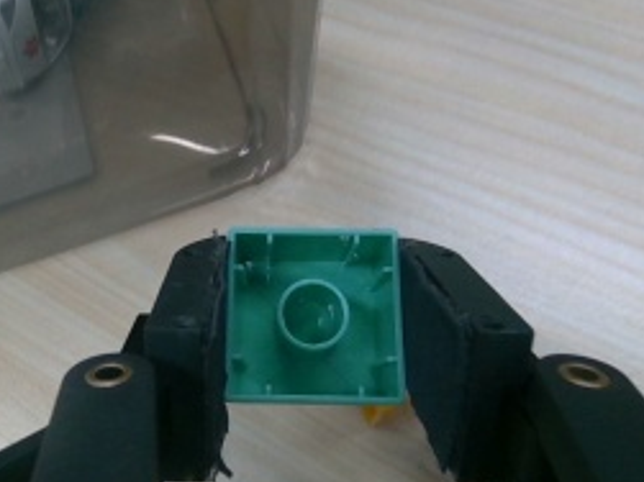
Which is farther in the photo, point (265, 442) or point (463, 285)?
point (265, 442)

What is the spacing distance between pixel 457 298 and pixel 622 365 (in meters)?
0.111

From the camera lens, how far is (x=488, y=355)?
7.3 cm

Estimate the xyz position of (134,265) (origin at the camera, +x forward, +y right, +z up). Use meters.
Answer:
(0.178, -0.062, -0.008)

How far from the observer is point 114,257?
7.06 inches

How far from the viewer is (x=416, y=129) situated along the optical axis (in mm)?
199

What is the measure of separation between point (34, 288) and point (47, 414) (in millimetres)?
42

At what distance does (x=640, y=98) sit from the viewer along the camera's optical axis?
0.204 metres

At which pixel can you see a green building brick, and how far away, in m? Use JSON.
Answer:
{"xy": [311, 319], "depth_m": 0.098}

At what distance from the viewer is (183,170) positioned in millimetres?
191

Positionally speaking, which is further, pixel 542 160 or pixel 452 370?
pixel 542 160

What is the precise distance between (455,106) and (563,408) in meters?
0.155

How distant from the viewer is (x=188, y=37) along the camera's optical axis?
0.217m

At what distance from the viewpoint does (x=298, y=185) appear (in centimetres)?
19.0

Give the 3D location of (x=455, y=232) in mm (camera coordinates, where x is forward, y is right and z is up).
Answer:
(183, 42, 3)

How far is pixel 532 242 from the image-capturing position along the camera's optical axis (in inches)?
7.14

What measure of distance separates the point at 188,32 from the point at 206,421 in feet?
0.603
